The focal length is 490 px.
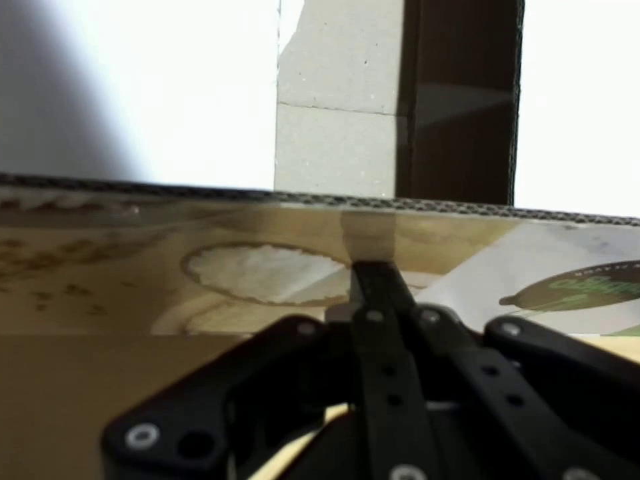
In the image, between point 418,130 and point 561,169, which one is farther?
point 418,130

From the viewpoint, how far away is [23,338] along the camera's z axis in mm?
302

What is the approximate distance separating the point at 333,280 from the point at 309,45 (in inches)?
9.04

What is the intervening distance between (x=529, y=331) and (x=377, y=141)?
0.259 meters

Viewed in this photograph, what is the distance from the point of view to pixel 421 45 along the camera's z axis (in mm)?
371

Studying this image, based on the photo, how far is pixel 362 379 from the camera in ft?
0.316

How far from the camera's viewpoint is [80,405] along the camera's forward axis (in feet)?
1.028

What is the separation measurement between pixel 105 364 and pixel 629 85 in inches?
15.04

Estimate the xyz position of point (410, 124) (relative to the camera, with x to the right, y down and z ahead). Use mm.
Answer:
(67, -87, 373)

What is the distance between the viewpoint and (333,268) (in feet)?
0.547

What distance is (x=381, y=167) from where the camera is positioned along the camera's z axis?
14.36 inches

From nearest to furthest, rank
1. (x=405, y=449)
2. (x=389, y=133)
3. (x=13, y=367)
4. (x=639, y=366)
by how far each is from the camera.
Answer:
(x=405, y=449) < (x=639, y=366) < (x=13, y=367) < (x=389, y=133)

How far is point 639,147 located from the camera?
0.329 m

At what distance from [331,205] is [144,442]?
0.072 meters

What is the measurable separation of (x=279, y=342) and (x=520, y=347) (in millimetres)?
56

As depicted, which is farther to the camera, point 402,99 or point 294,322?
point 402,99

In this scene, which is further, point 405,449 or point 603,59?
point 603,59

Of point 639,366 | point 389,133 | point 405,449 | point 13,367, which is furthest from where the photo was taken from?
point 389,133

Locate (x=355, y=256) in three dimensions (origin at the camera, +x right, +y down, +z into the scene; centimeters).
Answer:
(1.1, 0.5, 15.9)

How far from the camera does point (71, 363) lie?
31.1 centimetres

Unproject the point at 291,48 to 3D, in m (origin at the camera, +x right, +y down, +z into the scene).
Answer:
(-0.020, -0.135, 0.345)

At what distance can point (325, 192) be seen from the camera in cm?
35.5

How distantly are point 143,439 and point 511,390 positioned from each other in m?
0.068
